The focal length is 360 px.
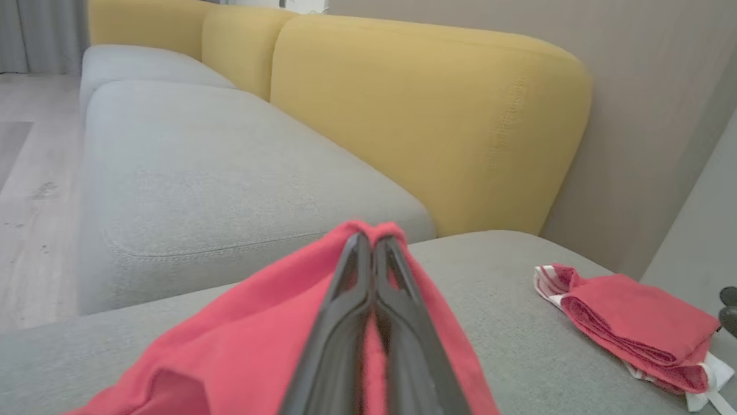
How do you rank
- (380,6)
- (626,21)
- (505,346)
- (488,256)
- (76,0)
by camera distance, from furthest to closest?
(76,0), (380,6), (626,21), (488,256), (505,346)

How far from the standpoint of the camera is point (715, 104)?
63.9cm

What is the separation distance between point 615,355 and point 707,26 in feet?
2.180

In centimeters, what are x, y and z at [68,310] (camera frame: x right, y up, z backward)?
(-61.5, -21.2, -71.5)

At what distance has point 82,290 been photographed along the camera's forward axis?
1.470ft

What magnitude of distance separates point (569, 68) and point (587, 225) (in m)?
0.354

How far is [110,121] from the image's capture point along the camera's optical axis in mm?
806

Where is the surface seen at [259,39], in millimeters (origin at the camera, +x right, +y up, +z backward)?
(-444, 686, -1475)

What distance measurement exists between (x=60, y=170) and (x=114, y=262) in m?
1.172

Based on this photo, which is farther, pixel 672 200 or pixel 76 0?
pixel 76 0

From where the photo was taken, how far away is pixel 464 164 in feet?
2.286

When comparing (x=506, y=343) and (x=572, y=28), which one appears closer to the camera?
(x=506, y=343)

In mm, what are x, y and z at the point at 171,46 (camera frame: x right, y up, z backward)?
(-1213, 993, -2214)

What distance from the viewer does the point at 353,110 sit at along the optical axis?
0.983m

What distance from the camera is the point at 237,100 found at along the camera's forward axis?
44.67 inches

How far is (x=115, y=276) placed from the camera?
0.413 metres

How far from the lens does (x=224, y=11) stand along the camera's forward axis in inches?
77.48

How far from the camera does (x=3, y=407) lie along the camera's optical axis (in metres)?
0.194

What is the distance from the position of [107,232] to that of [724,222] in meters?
1.142

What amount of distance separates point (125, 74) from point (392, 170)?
3.628 feet

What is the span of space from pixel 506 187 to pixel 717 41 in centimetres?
44.0

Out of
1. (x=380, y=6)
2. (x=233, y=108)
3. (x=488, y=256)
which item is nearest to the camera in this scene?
(x=488, y=256)

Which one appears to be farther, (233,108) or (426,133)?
(233,108)
